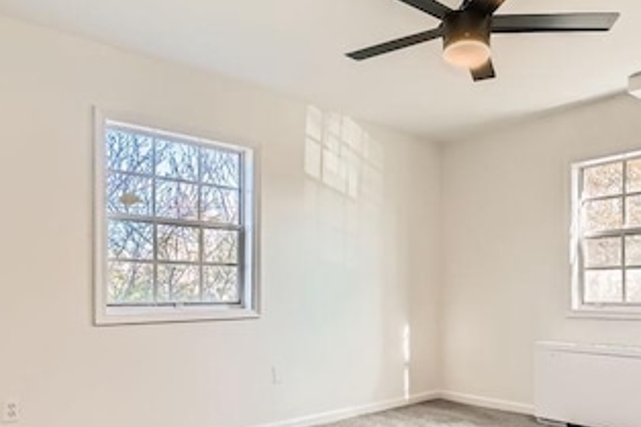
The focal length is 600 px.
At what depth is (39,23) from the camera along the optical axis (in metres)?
3.68

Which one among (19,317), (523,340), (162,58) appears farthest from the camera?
(523,340)

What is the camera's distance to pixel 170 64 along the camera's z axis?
4183mm

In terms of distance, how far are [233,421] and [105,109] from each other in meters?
2.18

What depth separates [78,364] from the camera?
3.60m

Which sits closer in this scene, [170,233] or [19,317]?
[19,317]

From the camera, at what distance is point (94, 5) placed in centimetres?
341

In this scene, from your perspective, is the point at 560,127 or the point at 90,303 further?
the point at 560,127

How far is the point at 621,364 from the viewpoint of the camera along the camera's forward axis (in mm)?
3906

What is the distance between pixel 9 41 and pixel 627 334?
4361 millimetres

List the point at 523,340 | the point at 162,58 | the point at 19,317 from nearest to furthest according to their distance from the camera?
the point at 19,317, the point at 162,58, the point at 523,340

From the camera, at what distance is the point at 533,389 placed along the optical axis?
4.69m

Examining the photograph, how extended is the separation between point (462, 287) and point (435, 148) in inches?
54.2

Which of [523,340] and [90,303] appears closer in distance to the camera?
[90,303]

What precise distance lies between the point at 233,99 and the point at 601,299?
125 inches

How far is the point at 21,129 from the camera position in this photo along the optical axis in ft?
11.8

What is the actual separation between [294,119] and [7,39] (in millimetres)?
1898

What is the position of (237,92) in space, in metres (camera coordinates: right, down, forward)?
(-0.55, -0.83, 4.48)

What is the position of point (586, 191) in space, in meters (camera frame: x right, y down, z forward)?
(2.16, -0.18, 4.63)

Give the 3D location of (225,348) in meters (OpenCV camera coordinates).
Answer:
(-0.64, 0.95, 4.18)

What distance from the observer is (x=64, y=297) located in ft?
11.8

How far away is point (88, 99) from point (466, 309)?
3.51m

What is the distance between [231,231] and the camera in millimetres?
4443
